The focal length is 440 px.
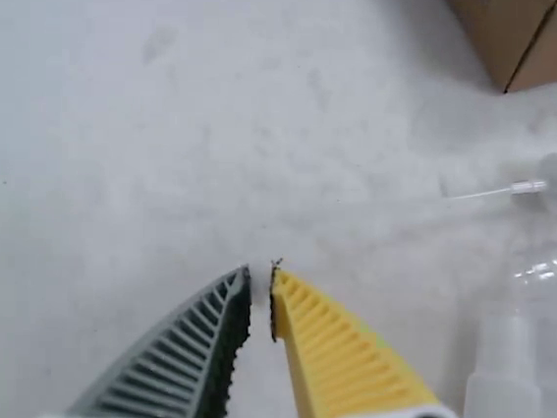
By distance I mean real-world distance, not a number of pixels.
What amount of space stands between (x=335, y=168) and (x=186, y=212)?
2.69 inches

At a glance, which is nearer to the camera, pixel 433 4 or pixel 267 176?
pixel 267 176

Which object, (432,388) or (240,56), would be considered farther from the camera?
(240,56)

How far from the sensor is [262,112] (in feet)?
0.70

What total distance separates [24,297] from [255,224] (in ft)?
0.32

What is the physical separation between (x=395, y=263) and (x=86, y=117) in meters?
0.16

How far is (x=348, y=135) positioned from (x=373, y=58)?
0.05 metres

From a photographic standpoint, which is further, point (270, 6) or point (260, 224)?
point (270, 6)

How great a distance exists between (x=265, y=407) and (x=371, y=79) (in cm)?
15.6

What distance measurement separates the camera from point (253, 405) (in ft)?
0.51

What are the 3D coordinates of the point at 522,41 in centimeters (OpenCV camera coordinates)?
(9.9, -6.8, 18.0)

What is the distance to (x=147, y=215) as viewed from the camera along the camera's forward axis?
0.634 feet

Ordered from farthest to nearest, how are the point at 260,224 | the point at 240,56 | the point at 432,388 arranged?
1. the point at 240,56
2. the point at 260,224
3. the point at 432,388

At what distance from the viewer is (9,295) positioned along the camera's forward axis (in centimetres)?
18.2

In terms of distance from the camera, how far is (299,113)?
0.21m

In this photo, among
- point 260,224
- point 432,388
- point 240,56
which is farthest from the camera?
point 240,56

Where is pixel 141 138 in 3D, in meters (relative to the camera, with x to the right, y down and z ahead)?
(-0.065, -0.034, 0.213)

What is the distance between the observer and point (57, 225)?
0.638 ft

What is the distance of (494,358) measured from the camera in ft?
0.51

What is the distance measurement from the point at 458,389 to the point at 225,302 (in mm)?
91

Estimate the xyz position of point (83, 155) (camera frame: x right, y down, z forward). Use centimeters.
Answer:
(-9.2, -2.5, 21.1)

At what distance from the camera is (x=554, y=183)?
184mm

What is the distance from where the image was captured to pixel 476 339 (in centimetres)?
15.9
